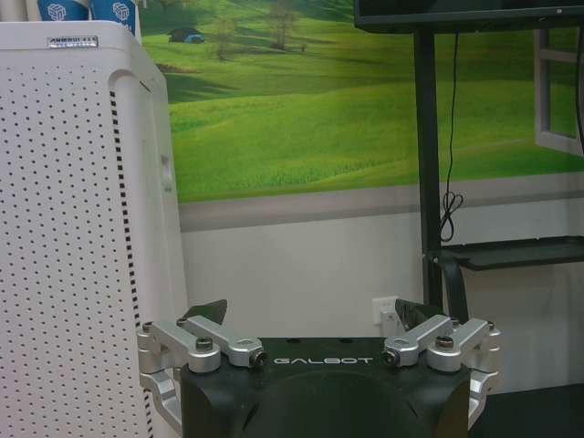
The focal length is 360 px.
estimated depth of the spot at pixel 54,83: 52.2 cm
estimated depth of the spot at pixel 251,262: 105.1 cm
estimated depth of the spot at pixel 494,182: 110.4 cm
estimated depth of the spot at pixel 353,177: 105.8 cm
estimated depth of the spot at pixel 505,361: 115.4 cm
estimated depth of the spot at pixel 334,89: 103.0 cm
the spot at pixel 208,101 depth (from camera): 99.8 cm
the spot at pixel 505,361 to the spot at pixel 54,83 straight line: 137.6 cm
